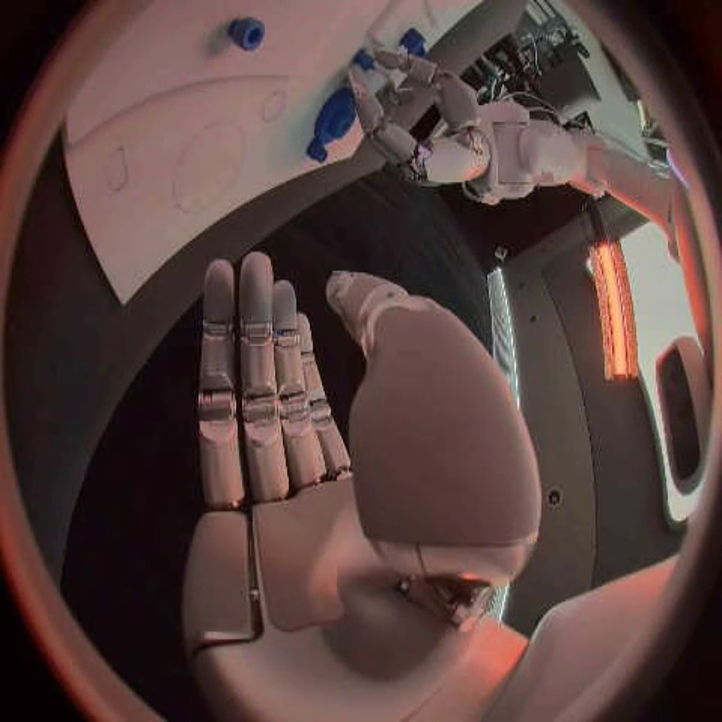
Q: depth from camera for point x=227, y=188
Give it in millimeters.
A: 134mm
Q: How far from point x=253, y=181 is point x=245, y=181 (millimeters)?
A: 12mm
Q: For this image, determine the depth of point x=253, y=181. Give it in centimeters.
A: 15.8cm
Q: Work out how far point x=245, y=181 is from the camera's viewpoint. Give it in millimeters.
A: 148mm
